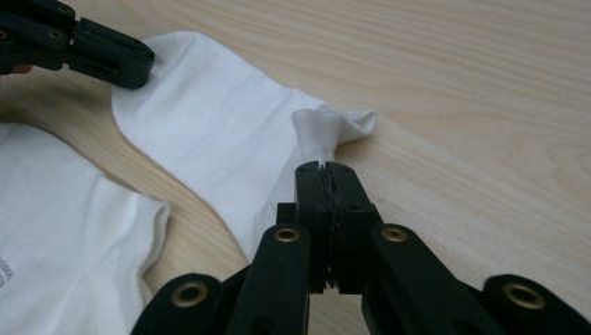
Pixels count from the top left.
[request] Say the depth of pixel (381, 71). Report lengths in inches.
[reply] Roughly 7.0 inches.
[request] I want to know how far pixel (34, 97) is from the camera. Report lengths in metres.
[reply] It's about 0.204 metres away.
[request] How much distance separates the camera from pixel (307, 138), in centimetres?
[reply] Pixel (307, 138) sits about 11.3 centimetres away.
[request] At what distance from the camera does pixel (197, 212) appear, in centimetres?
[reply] Its depth is about 14.8 centimetres.
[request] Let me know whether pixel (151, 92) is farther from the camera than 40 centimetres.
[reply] No
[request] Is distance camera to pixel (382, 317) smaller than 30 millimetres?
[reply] No
